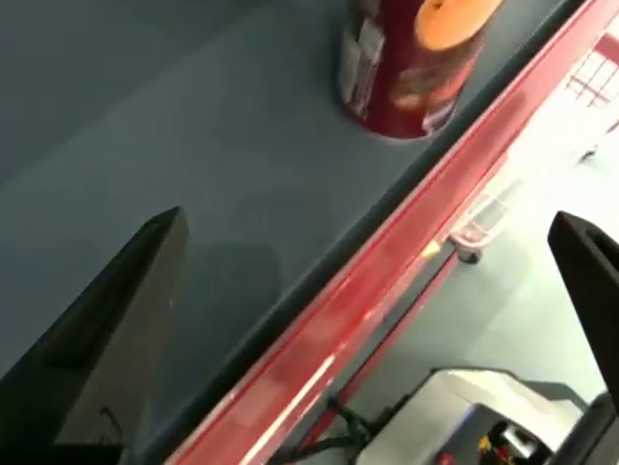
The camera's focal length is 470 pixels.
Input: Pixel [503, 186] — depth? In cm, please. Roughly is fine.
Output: That's 128 cm.
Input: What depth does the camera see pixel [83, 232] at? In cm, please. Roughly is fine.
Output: Pixel [83, 232] sits about 21 cm away.
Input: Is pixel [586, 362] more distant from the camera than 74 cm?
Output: yes
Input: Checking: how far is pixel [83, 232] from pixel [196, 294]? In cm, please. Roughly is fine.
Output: approx 6 cm
